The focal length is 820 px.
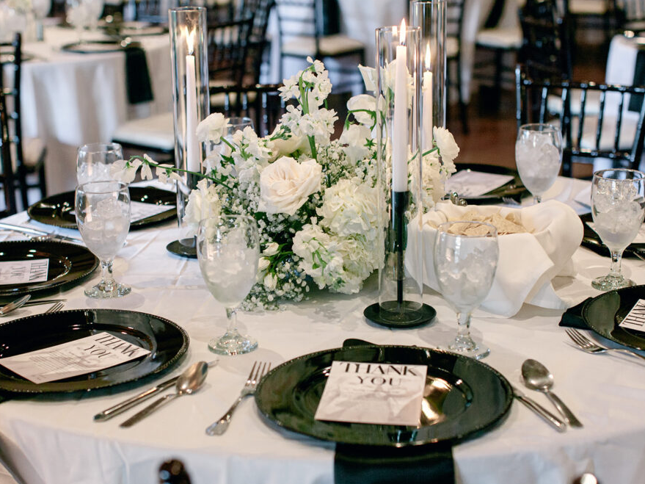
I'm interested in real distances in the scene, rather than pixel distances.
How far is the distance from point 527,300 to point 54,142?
2.85m

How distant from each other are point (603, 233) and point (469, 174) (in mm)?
676

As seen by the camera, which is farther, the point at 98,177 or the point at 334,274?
the point at 98,177

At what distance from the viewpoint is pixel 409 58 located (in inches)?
47.0

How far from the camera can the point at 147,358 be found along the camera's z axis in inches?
44.7

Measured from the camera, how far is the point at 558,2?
317 inches

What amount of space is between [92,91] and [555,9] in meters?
2.39

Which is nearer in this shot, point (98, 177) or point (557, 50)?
point (98, 177)

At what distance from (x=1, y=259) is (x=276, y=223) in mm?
602

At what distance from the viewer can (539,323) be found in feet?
4.12

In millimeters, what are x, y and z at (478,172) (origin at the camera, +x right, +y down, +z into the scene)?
(389, -173, 2062)

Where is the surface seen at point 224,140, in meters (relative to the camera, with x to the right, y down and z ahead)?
(-0.16, -0.17, 1.34)

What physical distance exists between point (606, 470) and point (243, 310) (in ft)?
2.01

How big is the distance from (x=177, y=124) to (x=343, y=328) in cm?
60

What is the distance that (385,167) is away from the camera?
1.26 meters

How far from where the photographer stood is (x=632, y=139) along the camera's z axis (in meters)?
3.35

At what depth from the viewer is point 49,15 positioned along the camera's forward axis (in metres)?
9.25

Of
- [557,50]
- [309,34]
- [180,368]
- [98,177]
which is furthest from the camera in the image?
[309,34]

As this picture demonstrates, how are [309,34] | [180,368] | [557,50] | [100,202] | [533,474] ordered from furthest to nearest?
[309,34] > [557,50] > [100,202] > [180,368] > [533,474]

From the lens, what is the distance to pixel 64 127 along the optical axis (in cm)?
360

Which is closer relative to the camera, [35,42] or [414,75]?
[414,75]

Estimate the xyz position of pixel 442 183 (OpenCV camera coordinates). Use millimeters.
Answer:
(210, -103, 1446)

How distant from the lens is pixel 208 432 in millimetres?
956
